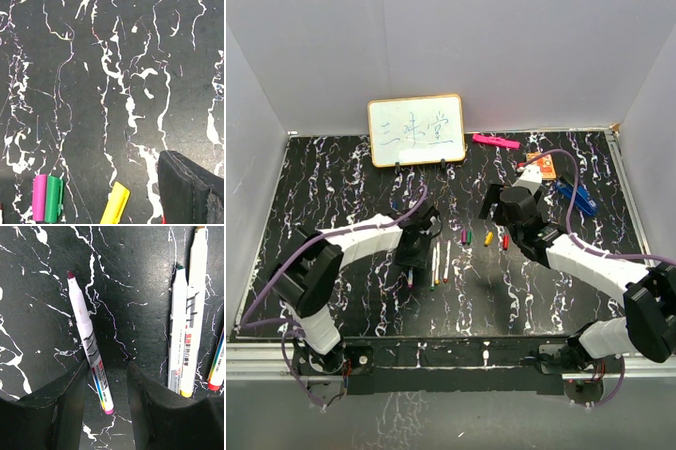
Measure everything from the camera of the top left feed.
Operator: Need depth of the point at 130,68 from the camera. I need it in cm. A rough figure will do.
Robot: 30 centimetres
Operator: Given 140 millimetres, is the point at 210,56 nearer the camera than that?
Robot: Nope
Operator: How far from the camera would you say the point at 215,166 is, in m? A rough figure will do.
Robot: 0.26 metres
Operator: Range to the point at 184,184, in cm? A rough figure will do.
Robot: 11 centimetres
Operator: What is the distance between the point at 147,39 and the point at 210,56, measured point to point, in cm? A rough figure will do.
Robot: 6 centimetres
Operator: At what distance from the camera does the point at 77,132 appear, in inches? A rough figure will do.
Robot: 12 inches
